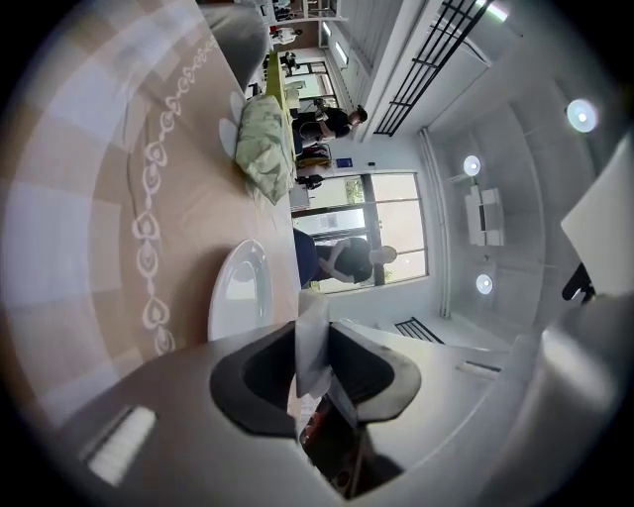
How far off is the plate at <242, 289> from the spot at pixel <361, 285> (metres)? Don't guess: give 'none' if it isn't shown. 4.35 m
